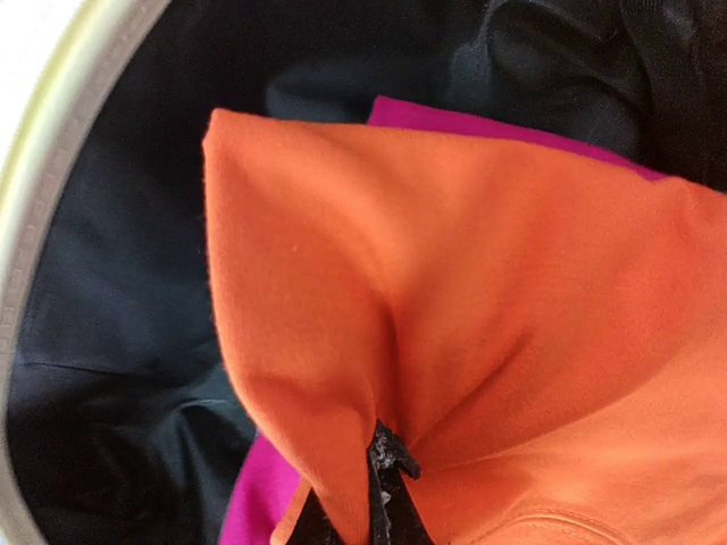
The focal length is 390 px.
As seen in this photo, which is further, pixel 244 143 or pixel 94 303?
pixel 94 303

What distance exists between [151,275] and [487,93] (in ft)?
0.510

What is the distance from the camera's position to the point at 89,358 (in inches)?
5.68

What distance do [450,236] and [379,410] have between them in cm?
4.4

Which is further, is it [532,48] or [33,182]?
[532,48]

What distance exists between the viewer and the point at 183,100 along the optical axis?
11.1 centimetres

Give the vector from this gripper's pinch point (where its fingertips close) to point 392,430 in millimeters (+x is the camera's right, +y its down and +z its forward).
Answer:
(9, -11, 0)

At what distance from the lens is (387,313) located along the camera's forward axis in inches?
3.55

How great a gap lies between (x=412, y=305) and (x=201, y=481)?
0.593 feet

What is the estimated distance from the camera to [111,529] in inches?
6.56

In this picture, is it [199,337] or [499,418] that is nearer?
[499,418]

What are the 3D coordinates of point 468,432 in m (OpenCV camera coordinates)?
(0.030, 0.042, 0.096)

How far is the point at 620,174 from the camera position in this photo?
9.2 centimetres

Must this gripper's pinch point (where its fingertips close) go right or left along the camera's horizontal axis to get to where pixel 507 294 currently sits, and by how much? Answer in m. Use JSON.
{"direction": "right", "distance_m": 0.037}

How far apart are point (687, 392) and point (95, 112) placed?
0.636ft

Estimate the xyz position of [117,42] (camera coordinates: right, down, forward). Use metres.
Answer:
(-0.064, -0.062, 0.079)

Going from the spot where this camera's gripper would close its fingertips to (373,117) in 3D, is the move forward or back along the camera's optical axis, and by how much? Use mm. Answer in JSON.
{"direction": "forward", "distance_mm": 31}

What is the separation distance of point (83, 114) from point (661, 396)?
0.611 feet

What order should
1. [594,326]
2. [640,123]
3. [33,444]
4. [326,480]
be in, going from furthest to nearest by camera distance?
1. [33,444]
2. [640,123]
3. [594,326]
4. [326,480]

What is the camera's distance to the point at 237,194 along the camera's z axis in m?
0.073

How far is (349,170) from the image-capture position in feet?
0.259

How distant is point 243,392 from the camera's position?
0.069 meters

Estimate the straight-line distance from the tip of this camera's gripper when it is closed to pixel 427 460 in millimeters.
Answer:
20

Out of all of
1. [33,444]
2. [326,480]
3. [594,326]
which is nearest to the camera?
[326,480]

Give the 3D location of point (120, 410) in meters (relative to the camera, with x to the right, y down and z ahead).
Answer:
(-0.130, 0.075, 0.180)

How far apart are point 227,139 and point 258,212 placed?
0.66 inches

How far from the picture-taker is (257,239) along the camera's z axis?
0.242 ft
